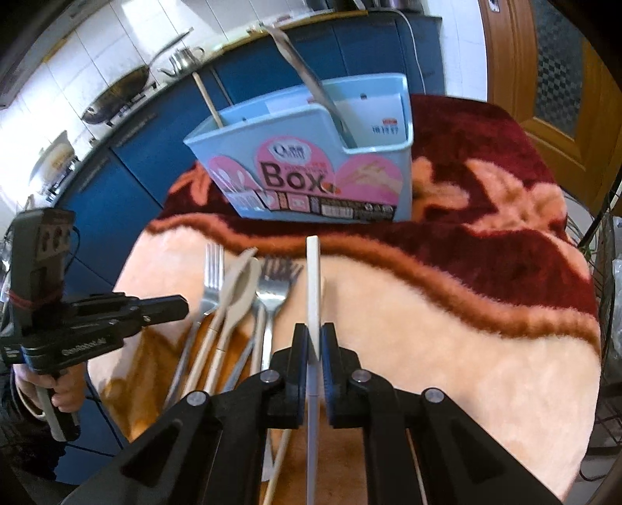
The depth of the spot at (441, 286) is 0.145 m.
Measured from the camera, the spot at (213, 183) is 0.321 m away.
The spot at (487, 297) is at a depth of 0.129 m.
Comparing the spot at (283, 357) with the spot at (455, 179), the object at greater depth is the spot at (455, 179).
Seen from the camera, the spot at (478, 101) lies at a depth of 0.261 m.
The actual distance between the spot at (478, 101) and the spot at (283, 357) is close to 0.483 m.
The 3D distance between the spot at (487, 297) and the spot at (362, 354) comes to 0.094 m.
